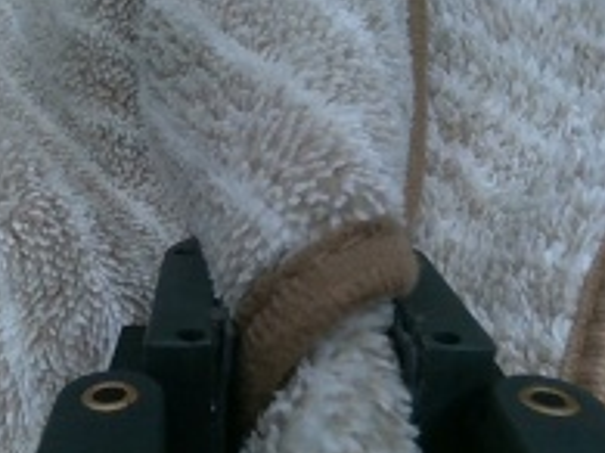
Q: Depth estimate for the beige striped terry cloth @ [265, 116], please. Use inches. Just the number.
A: 3.7
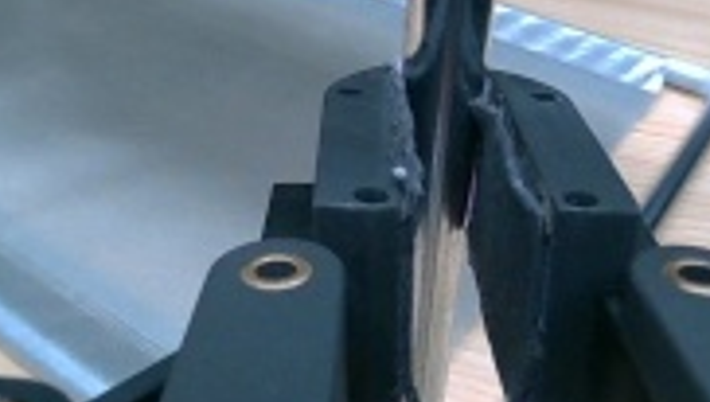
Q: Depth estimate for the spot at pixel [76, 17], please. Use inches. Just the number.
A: 15.0
